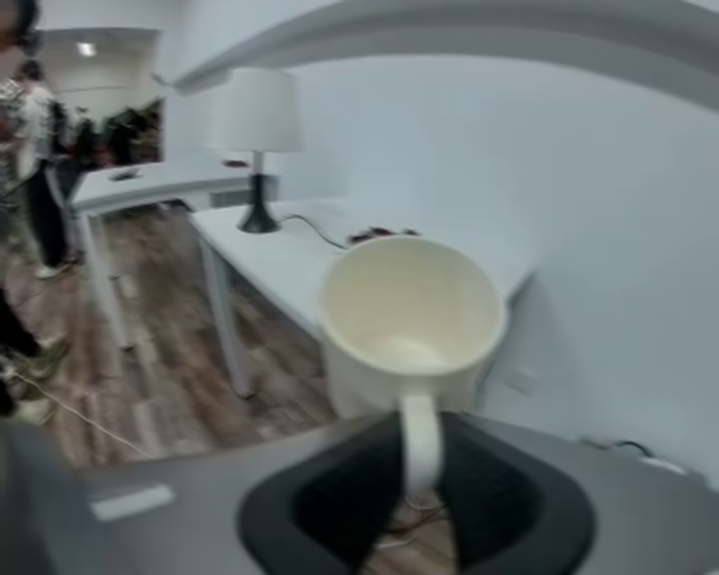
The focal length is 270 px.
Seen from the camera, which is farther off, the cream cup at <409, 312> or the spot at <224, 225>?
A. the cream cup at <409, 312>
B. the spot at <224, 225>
B. the spot at <224, 225>
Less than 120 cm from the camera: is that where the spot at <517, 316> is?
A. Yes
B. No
A. Yes
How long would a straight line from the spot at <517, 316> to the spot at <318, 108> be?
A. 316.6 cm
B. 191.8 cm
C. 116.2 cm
C. 116.2 cm
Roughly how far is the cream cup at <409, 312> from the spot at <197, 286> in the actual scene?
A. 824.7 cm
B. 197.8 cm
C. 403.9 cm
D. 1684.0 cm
B. 197.8 cm
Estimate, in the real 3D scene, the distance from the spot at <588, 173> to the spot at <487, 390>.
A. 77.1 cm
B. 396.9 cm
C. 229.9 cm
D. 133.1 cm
A. 77.1 cm
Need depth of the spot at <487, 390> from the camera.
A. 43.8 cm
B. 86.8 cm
B. 86.8 cm
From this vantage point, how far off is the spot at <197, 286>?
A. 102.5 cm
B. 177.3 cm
B. 177.3 cm
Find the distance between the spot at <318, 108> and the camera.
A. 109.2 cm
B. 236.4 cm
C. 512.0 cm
A. 109.2 cm
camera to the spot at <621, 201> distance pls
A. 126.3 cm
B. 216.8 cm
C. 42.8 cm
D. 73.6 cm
C. 42.8 cm
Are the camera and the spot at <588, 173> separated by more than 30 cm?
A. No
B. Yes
B. Yes
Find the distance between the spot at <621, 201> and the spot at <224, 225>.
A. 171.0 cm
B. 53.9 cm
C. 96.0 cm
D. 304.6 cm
C. 96.0 cm
